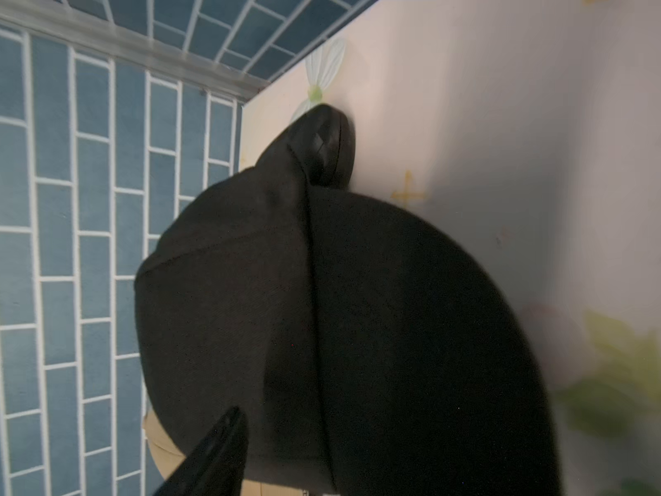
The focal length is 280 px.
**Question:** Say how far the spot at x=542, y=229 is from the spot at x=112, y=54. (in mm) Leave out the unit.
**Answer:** 499

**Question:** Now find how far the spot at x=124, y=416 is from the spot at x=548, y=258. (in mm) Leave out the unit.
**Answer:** 650

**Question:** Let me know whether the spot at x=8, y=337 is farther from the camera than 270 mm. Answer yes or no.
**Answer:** Yes.

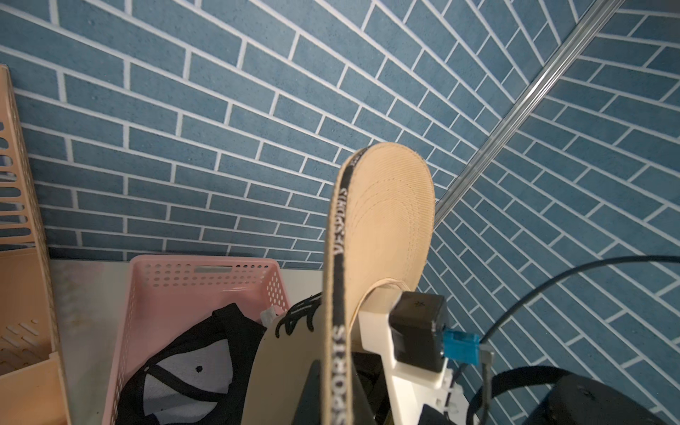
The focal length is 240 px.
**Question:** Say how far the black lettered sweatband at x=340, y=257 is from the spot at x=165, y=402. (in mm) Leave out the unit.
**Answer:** 413

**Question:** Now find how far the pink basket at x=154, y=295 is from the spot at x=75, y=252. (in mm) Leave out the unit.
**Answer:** 154

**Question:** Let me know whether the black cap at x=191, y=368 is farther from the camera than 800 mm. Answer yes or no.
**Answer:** No.

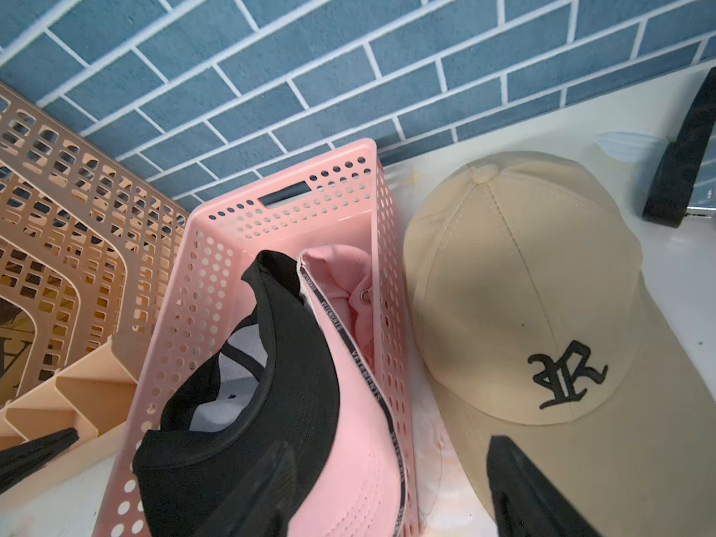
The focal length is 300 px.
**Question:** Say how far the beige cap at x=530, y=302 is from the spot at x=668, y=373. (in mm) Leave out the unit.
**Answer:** 119

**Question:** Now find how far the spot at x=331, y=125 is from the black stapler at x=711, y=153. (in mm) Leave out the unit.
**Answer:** 378

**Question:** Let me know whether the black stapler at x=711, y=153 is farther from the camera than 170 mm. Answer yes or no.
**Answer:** Yes.

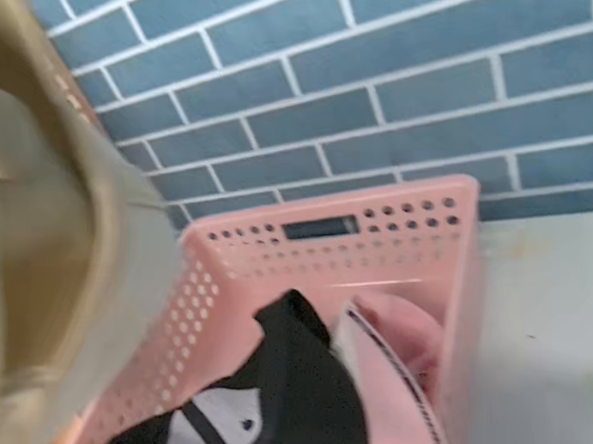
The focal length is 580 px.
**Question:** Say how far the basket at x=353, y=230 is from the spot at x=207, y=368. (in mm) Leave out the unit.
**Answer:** 172

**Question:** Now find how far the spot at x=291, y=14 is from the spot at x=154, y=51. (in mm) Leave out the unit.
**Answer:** 139

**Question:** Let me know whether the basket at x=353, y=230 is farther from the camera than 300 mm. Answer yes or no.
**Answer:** Yes.

